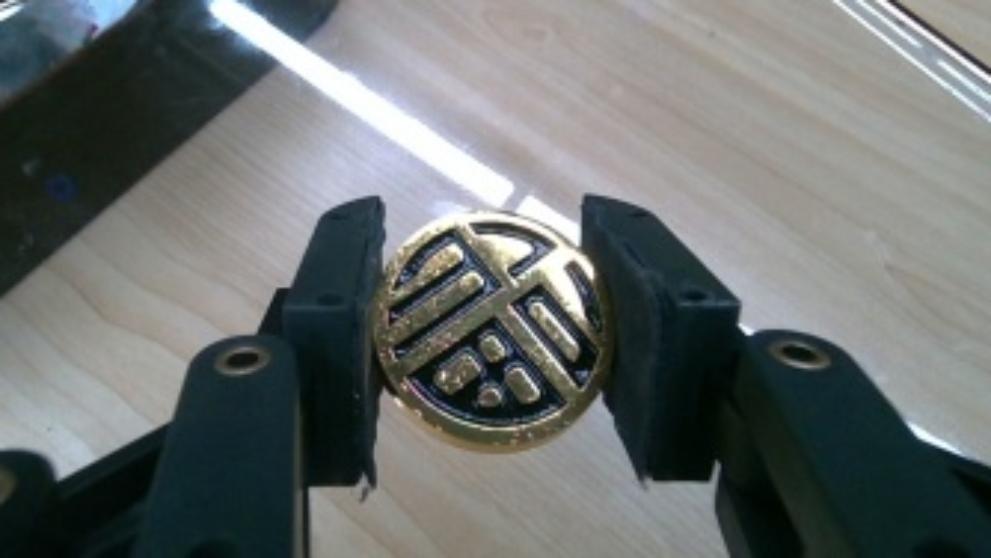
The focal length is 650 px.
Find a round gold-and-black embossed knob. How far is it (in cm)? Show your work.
Pixel: (494, 330)
Edge pixels: (406, 243), (578, 415)
Size in the image = √((578 − 406)² + (415 − 243)²) = 243 px
Physical size ≈ 3.2 cm
Distance from the camera = focal length × physical size / size in the image = 650 × 3.2 / 243 = 8.6 cm
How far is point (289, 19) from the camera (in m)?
0.25
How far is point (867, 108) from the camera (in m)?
0.26
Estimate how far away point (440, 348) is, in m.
0.09
